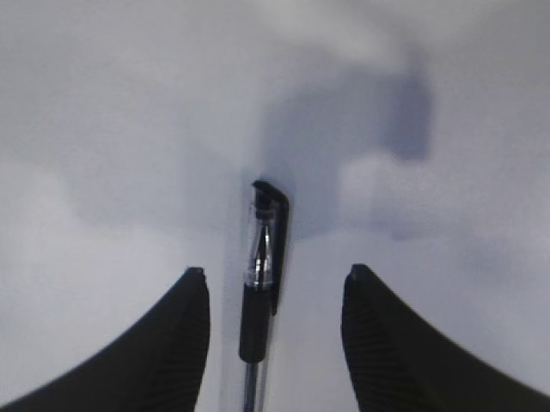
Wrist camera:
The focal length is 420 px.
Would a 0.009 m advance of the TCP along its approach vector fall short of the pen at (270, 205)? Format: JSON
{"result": true}

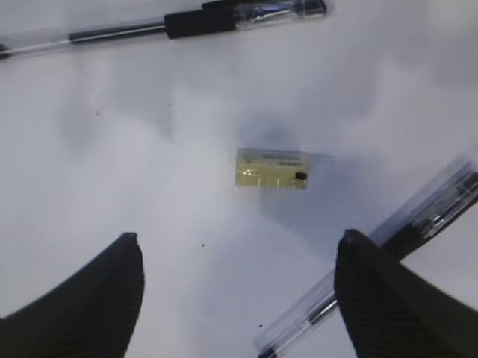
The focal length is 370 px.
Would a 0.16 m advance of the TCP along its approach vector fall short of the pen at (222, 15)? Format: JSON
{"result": false}

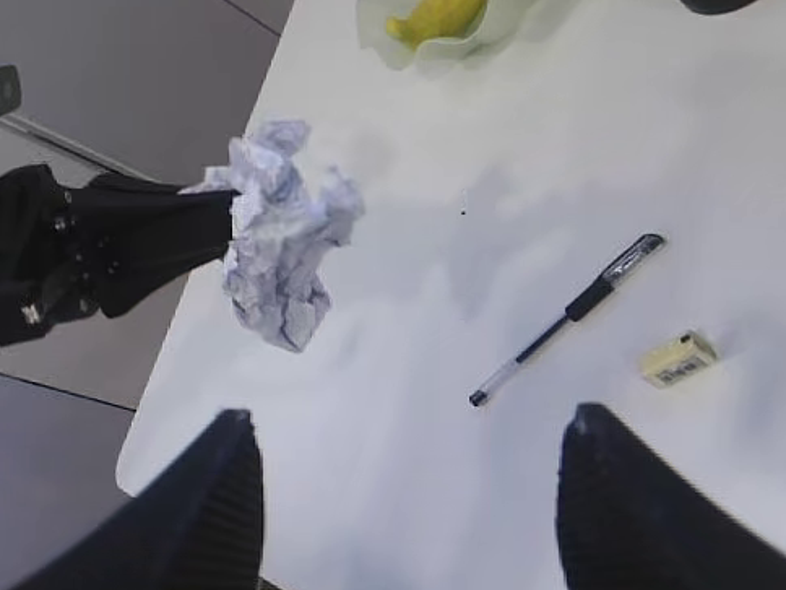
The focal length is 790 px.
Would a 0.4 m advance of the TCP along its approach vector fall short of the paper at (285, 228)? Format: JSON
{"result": false}

